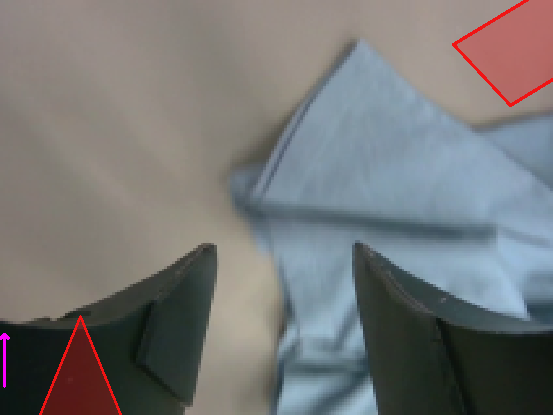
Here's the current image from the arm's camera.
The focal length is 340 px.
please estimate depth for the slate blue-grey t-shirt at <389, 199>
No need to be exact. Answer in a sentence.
I'd estimate 221 millimetres.
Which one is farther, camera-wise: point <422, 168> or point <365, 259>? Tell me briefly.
Point <422, 168>.
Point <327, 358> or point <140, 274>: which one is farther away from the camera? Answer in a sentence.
I'd go with point <327, 358>.
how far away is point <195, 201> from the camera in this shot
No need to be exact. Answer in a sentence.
I'd estimate 198 millimetres.
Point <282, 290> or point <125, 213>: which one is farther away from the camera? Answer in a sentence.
Point <282, 290> is more distant.
